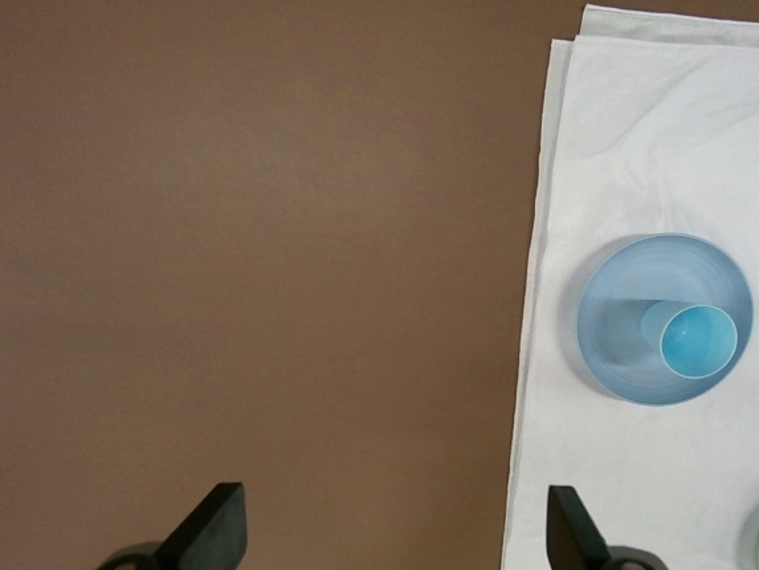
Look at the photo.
Query: Ignoring the half of the frame that the cup is missing from, which half remains to look at, right or left?
Result: Right
Query: Would shoving the plate at (681,268) rightward bring it closer to the middle of the picture?
Result: No
Query: Would taping a card over the left half of the image leave the cup mostly uncovered?
Result: Yes
